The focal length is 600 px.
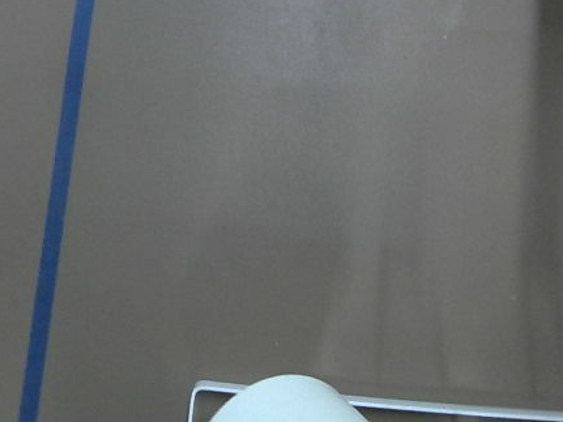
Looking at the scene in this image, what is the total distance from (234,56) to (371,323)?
0.163 m

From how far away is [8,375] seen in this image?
31.0 cm

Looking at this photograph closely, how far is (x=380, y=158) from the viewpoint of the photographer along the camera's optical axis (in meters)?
0.336

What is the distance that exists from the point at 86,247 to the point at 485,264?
21.5 centimetres

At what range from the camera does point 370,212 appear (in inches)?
13.12

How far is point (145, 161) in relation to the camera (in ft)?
1.065

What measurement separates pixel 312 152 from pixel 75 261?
142mm

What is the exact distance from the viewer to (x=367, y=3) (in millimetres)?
341

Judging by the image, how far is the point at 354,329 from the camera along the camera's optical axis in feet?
1.076

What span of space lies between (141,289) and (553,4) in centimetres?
27.8

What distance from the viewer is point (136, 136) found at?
0.325 metres

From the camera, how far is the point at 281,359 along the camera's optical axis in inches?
12.73

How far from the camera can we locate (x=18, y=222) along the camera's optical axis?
316 millimetres

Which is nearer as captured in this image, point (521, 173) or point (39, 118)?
point (39, 118)

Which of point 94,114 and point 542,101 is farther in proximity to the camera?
point 542,101

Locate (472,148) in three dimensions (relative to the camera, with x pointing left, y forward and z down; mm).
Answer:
(-104, 340, -35)

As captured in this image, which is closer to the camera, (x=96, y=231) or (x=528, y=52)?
(x=96, y=231)

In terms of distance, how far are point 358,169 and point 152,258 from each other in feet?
0.400

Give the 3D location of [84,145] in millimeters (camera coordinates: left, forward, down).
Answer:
(108, 322, -36)

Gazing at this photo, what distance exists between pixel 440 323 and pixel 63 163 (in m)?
0.221

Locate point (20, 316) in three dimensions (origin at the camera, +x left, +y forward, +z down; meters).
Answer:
(0.139, 0.313, 0.057)
